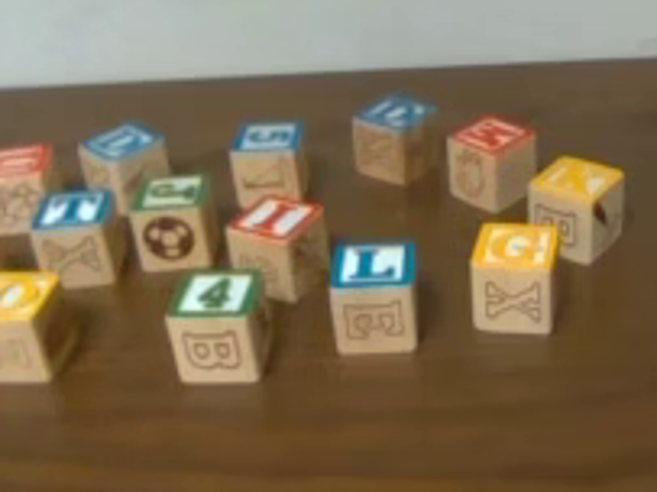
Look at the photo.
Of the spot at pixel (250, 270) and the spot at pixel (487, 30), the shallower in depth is the spot at pixel (250, 270).
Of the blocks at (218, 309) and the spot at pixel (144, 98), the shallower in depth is the blocks at (218, 309).
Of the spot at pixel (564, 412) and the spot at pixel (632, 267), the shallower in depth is the spot at pixel (564, 412).
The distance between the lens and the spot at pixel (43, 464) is 36.9 cm.
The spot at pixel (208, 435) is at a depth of 37.1 cm.
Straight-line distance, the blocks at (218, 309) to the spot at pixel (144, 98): 27.4 cm.
